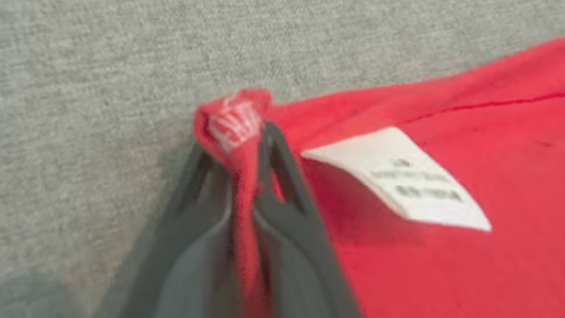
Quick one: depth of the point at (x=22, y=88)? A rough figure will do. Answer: ~10 cm
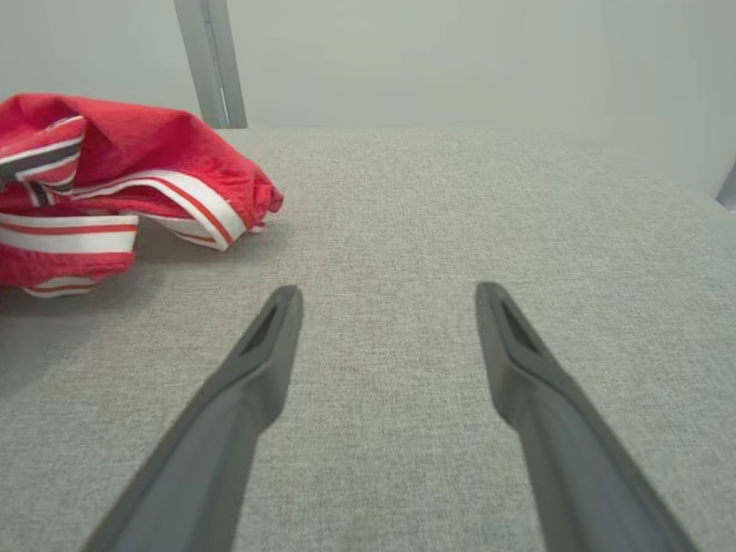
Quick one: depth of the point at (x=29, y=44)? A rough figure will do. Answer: ~64 cm
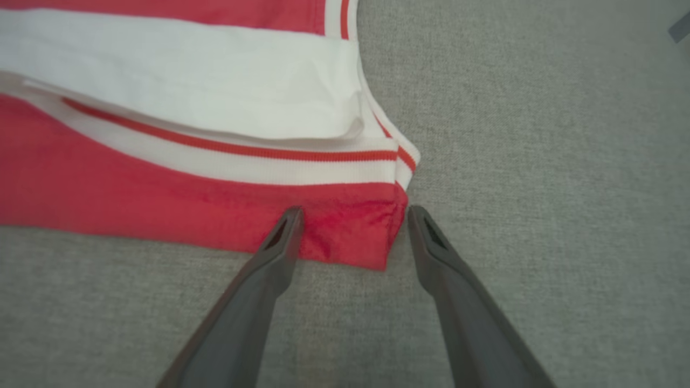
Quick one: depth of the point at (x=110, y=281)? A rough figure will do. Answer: ~9 cm
